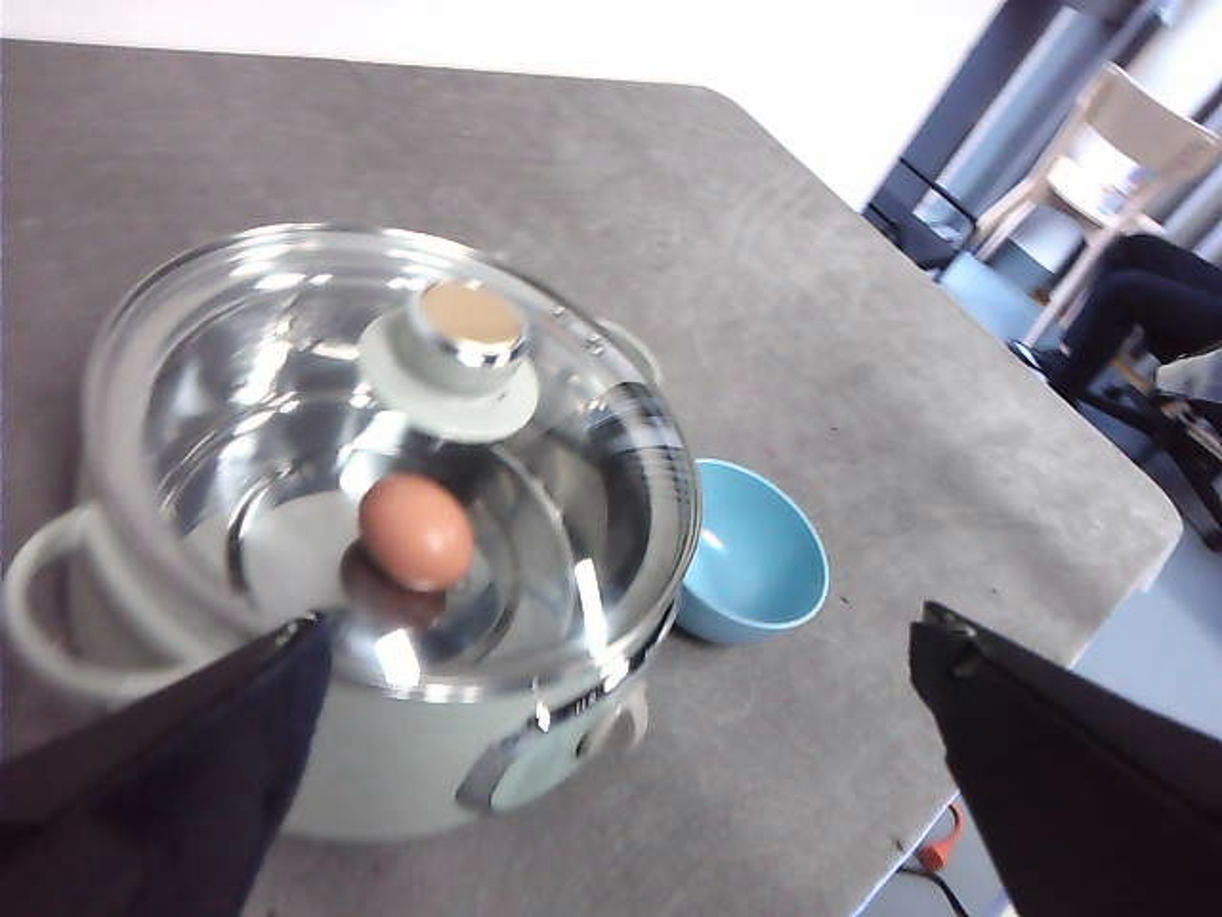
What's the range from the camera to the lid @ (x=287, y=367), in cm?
The camera is 39.5 centimeters from the lid @ (x=287, y=367).
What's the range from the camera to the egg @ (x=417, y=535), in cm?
The camera is 40.0 centimeters from the egg @ (x=417, y=535).
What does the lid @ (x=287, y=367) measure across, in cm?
The lid @ (x=287, y=367): about 23.5 centimeters.
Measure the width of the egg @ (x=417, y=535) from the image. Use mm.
The egg @ (x=417, y=535): about 60 millimeters.
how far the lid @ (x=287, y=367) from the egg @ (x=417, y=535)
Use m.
Looks like 0.096 meters.
